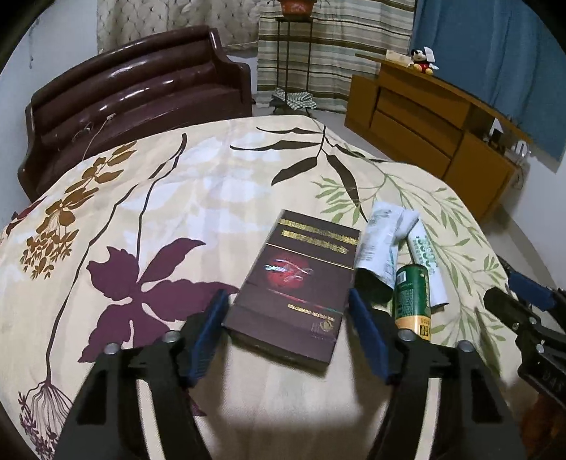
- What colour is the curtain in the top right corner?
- Blue
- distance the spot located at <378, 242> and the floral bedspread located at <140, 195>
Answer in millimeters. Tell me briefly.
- Approximately 212 mm.
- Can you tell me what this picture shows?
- A gripper reaches towards a dark rectangular item lying on a floral cloth, with a few small items beside it and furniture in the background.
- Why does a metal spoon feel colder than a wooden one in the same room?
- Metal conducts heat away from your hand faster than wood does.
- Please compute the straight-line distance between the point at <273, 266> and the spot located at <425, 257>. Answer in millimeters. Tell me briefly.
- About 113 mm apart.
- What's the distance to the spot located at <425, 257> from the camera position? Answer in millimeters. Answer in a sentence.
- The depth is 139 mm.
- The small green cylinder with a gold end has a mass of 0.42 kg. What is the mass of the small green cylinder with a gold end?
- 0.42 kg
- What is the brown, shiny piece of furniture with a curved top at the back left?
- It looks like a padded headboard or the back of a sofa.
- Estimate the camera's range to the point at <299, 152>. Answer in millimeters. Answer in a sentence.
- The depth is 264 mm.
